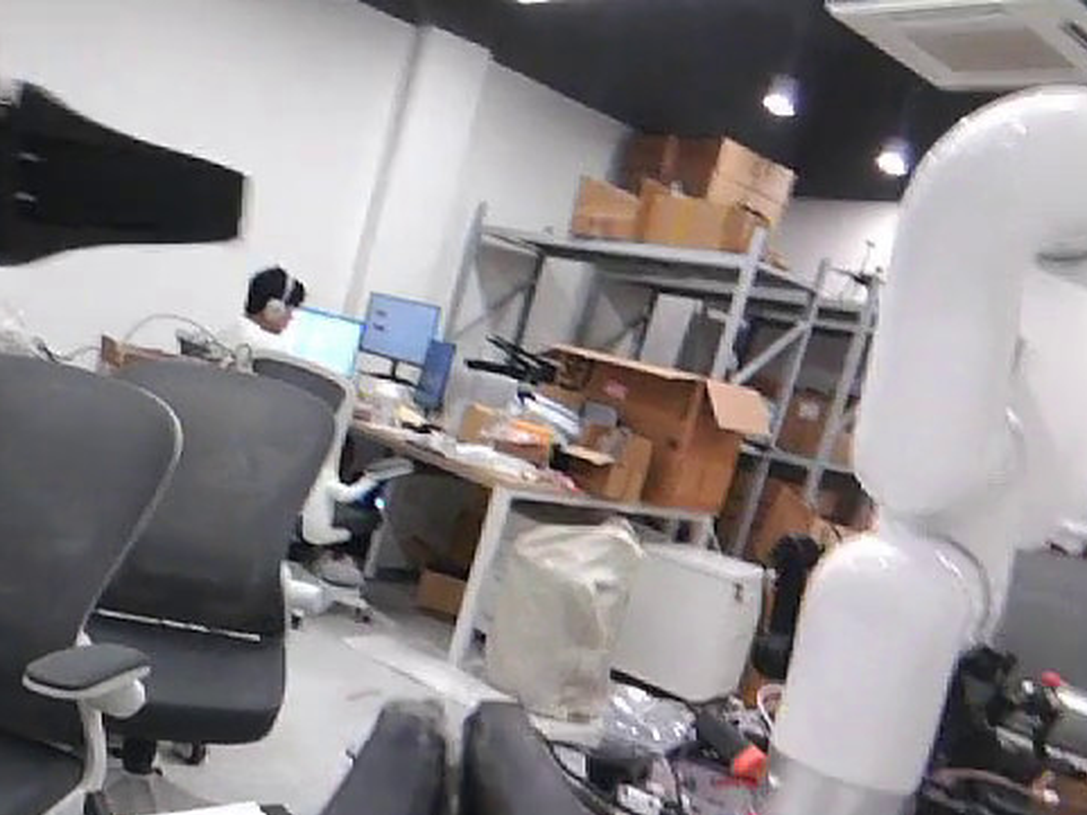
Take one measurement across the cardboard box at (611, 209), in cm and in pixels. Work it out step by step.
Physical span: about 32.9 cm
Opposite edges: (576, 205), (636, 213)
Apparent span = sqrt((636 - 576)^2 + (213 - 205)^2) = 61 px
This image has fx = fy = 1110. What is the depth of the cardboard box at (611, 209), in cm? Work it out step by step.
Depth = focal length * physical span / apparent span = 1110 * 32.9 / 61 = 598.7 cm
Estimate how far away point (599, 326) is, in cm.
652.7
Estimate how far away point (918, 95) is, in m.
5.500
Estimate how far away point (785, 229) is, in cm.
643.6
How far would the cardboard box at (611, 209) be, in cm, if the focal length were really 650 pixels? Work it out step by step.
Depth = focal length * physical span / apparent span = 650 * 32.9 / 61 = 350.6 cm
